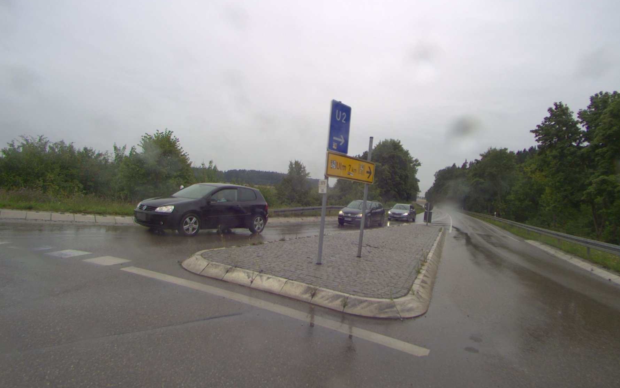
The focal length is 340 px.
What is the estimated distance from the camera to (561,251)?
15058 millimetres

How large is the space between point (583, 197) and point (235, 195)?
2626 centimetres

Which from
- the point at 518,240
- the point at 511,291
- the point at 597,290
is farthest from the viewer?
the point at 518,240

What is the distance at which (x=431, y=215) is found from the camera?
23324 millimetres

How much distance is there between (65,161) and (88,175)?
7.60 feet

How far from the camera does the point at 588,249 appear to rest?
44.4 ft

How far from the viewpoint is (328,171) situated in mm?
6309

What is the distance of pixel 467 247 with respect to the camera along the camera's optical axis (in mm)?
13914

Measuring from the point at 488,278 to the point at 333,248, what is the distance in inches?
144

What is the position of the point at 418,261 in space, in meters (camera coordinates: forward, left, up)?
(7.87, -2.50, -1.49)

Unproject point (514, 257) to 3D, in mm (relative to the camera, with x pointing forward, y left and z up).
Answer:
(11988, -7241, -2159)

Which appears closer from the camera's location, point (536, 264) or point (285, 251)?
point (285, 251)

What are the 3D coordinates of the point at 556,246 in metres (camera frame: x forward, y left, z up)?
(17.16, -12.54, -2.54)

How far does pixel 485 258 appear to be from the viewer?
1089 centimetres

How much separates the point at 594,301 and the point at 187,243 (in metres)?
8.74

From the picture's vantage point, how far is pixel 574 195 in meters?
29.9

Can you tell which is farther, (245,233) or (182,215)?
(245,233)

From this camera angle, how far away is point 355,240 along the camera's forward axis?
34.0 feet

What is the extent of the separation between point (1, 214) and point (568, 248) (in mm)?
20341

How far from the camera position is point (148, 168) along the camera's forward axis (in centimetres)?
1820

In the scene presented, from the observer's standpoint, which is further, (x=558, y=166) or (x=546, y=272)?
(x=558, y=166)

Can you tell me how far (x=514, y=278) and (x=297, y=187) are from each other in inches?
1009

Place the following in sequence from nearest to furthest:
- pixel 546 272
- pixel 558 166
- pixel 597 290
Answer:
pixel 597 290, pixel 546 272, pixel 558 166
